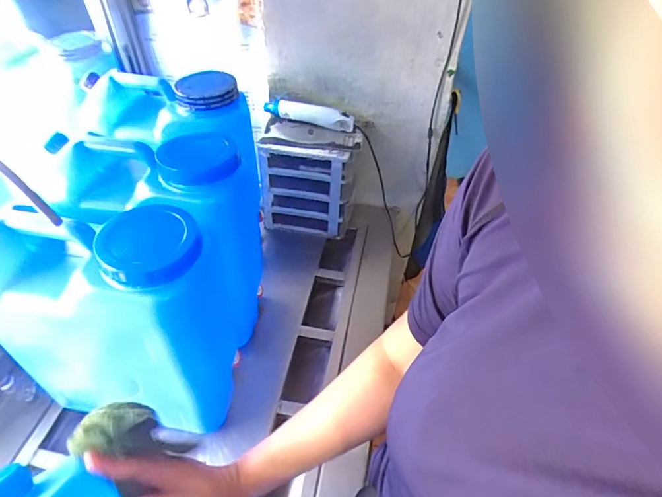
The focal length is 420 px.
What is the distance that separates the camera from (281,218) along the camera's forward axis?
42.55 inches

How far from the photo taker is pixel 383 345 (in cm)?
44.0

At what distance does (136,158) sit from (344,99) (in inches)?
20.53

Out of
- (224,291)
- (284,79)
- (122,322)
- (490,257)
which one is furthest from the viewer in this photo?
(284,79)

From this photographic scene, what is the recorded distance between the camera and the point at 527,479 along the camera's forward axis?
191 mm

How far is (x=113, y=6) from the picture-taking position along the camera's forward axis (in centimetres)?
87.7

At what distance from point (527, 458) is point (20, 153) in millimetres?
1583

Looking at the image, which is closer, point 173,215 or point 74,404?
point 173,215

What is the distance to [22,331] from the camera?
0.56 m

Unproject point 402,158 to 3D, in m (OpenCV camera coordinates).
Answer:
(0.179, -0.224, 1.049)

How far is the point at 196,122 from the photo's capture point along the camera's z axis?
2.514 ft

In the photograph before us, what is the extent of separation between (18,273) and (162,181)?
0.22 m

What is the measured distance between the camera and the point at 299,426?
1.490 ft

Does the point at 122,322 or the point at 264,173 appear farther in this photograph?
the point at 264,173

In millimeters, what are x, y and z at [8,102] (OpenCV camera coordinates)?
(-913, -414, 1187)

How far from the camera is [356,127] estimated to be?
1000mm

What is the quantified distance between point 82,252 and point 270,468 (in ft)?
1.18

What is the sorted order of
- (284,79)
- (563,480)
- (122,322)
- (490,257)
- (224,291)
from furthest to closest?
(284,79), (224,291), (122,322), (490,257), (563,480)

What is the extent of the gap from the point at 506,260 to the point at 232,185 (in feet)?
1.58

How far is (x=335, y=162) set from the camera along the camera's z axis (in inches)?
37.24

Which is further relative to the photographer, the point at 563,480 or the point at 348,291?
the point at 348,291

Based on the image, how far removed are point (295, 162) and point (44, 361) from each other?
1.999 feet

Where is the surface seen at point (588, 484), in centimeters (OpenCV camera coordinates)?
(10.5, 9.6, 17.1)
